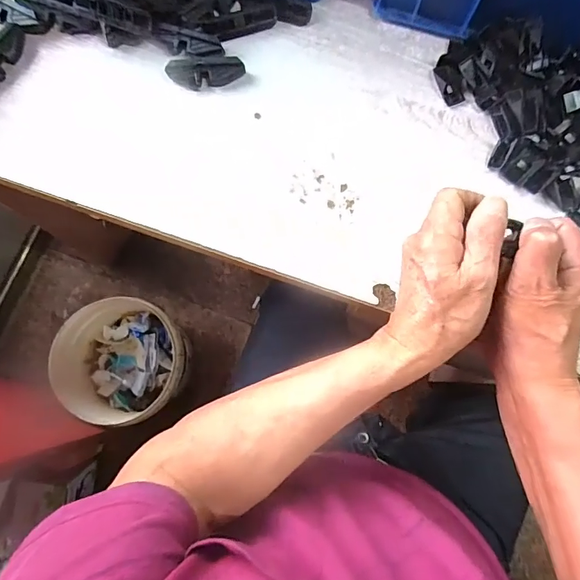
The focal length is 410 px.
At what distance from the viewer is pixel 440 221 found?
0.951 feet

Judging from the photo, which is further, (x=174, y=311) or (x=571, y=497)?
(x=174, y=311)

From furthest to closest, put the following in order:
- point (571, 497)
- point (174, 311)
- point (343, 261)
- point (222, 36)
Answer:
1. point (174, 311)
2. point (222, 36)
3. point (343, 261)
4. point (571, 497)

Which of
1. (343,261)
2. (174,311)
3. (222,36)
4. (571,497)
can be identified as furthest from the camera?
(174,311)

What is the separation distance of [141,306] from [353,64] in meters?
0.68

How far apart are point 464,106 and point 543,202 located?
0.384 ft

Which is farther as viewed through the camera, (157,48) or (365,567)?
(157,48)

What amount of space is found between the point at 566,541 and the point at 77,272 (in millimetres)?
1169

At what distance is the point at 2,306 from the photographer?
109.7cm

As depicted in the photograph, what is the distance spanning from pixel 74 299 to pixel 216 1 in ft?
3.13

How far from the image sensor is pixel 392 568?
0.887ft

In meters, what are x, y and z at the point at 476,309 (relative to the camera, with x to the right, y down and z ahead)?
(0.124, 0.013, 0.273)

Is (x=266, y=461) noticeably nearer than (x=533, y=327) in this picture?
No

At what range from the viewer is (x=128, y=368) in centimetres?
101.0

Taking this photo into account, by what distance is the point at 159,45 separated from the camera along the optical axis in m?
0.41

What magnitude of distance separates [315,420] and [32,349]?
111.6 cm

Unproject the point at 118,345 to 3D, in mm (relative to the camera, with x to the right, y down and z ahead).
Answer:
(-420, 137, 1014)

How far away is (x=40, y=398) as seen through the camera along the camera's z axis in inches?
32.11

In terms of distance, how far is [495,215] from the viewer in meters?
0.28

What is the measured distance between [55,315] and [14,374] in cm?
18.3

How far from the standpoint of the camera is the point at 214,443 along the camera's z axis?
300 mm

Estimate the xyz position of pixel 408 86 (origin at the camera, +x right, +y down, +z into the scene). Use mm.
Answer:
(115, -198, 401)

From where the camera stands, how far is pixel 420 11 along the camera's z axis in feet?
1.30
